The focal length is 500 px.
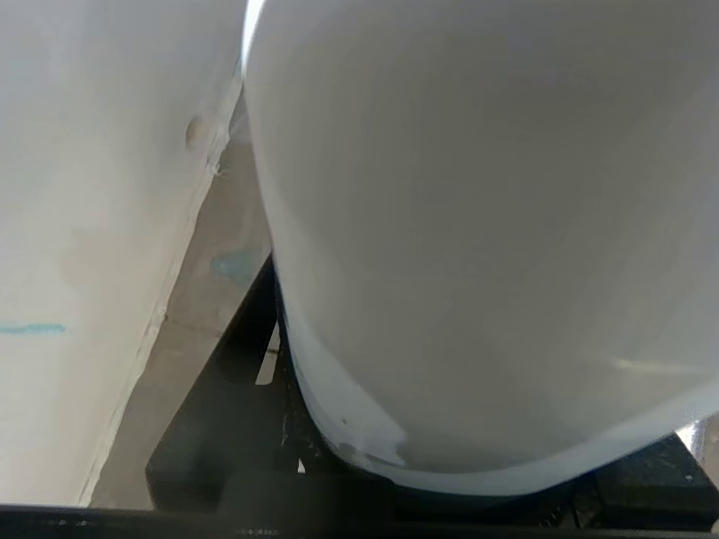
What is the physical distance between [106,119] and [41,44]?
0.04 m

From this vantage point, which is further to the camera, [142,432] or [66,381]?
[142,432]

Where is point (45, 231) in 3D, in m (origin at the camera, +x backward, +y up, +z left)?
(-0.174, 0.013, 0.110)

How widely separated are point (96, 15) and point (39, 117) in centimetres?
4.2

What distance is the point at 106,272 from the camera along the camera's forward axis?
0.700ft

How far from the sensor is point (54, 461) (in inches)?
8.54

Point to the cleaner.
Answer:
[529,243]

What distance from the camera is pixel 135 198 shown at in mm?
220

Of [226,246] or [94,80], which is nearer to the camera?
[94,80]

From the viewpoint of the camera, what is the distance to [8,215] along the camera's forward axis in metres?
0.16

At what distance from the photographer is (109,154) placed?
7.67 inches

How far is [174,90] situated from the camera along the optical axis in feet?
0.75

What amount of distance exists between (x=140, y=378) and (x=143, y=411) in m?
0.02

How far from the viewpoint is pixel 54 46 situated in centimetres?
15.6

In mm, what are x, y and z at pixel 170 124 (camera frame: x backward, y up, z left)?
(-230, 68, 88)

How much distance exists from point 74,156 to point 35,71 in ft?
0.11

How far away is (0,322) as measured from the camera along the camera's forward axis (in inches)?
6.53
